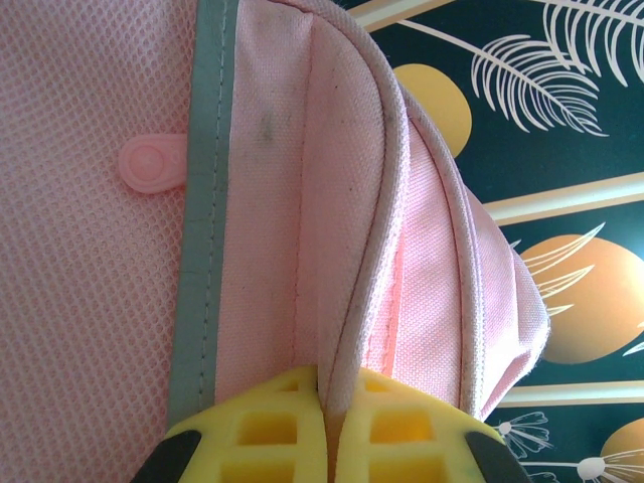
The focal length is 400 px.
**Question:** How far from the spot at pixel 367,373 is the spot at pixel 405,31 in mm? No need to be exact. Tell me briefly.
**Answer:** ~647 millimetres

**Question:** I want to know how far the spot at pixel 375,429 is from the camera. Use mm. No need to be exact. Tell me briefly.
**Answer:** 73 millimetres.

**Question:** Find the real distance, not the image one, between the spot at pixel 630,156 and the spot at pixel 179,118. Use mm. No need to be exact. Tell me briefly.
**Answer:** Looks like 691 millimetres.

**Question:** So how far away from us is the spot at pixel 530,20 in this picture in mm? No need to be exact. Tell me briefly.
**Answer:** Looks like 561 millimetres.

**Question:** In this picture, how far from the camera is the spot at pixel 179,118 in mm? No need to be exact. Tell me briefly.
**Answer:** It's 88 millimetres away.

